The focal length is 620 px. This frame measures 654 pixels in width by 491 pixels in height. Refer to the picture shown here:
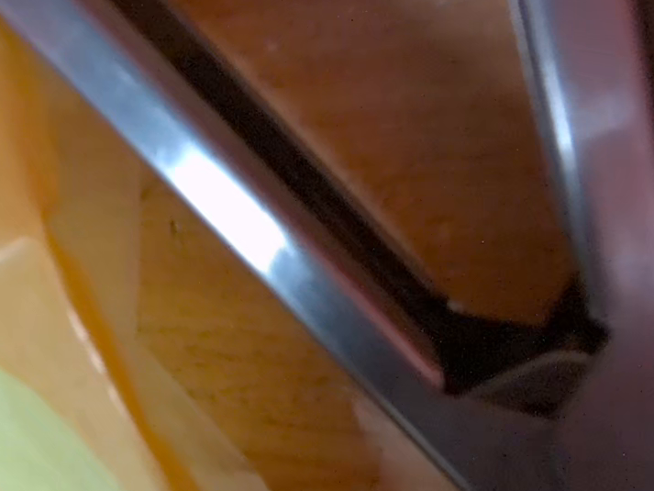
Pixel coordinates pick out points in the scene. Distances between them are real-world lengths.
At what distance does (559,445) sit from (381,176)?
0.035 metres

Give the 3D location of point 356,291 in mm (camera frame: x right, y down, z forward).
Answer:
(3, 4, 62)

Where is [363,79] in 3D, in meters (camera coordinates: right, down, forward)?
(0.004, -0.019, 0.076)

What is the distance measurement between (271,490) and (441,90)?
0.063 metres

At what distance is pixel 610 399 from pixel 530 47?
1.21 inches

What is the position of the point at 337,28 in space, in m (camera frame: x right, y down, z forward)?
(0.001, -0.024, 0.076)

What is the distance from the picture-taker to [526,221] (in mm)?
76

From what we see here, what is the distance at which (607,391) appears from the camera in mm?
59

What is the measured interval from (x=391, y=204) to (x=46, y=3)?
0.044 meters

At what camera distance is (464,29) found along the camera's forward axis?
0.236 feet

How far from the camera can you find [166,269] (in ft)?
0.302

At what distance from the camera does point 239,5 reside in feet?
0.256

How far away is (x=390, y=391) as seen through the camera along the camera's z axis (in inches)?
2.54

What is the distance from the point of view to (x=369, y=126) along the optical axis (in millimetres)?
78

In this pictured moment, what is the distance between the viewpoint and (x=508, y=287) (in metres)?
0.078

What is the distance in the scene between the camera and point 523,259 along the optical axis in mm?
77

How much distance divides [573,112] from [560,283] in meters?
0.029
